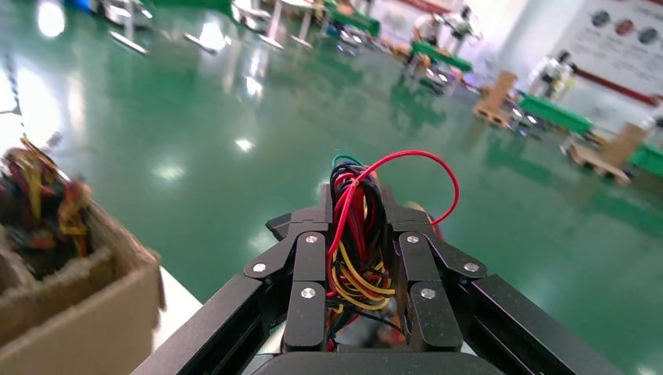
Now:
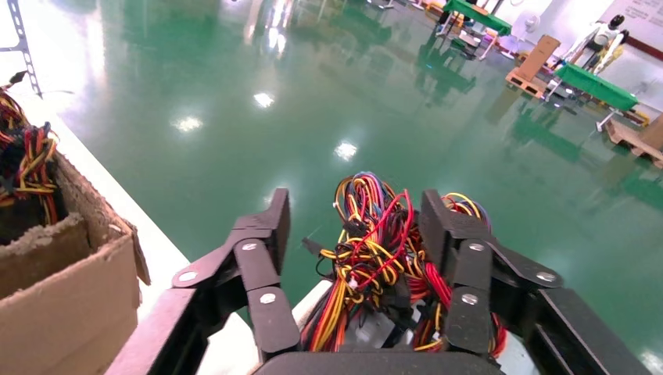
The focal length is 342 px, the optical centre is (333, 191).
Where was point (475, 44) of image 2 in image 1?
[442, 81]
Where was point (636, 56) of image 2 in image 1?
[587, 86]
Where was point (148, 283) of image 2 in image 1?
[165, 309]
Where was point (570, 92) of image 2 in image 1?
[533, 121]
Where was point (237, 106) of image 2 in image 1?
[221, 152]
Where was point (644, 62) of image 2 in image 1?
[595, 91]
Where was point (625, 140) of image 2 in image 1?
[588, 161]
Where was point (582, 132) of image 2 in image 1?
[549, 156]
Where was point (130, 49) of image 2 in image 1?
[112, 104]
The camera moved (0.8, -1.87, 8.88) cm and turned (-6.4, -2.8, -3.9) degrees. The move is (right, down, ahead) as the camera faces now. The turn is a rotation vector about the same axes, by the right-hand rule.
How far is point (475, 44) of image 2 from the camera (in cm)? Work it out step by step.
Match in image 1: (442, 81)
Lens distortion: small
Without the rotation = (442, 81) rotated by (6.4, 2.8, 3.9) degrees = (475, 44)
Shift in x = 475 - 475 = 0 px, too small to triangulate
Estimated depth ≈ 720.2 cm
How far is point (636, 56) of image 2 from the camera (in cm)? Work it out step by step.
Match in image 1: (587, 86)
Lens distortion: small
Without the rotation = (587, 86) rotated by (6.4, 2.8, 3.9) degrees = (634, 57)
Shift in x = 634 - 636 = -2 px, too small to triangulate
Estimated depth ≈ 650.1 cm
